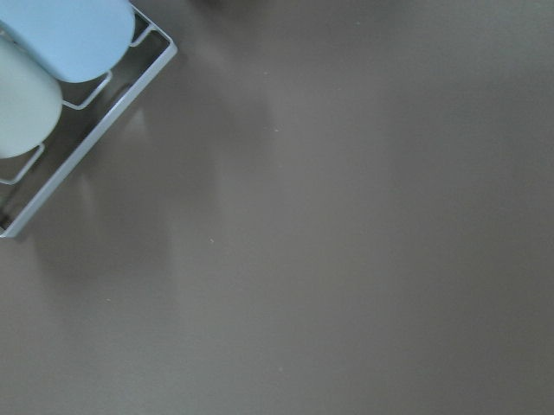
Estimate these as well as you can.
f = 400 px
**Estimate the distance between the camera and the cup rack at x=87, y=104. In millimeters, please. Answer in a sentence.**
The camera is 361 mm from the cup rack at x=87, y=104.

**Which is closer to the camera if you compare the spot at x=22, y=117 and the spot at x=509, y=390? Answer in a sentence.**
The spot at x=22, y=117 is the nearer one.

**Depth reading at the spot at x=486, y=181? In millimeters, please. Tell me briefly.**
339 mm or so.

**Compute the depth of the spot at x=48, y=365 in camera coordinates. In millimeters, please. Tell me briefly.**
Close to 350 mm.

